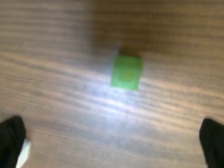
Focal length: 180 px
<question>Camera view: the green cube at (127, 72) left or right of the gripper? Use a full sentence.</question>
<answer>Relative to the gripper, the green cube at (127, 72) is on the right.</answer>
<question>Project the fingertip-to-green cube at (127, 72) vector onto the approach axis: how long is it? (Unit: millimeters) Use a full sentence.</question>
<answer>Ignoring sideways offset, the green cube at (127, 72) is ahead of the fingertips along the tool axis by 70 mm.</answer>
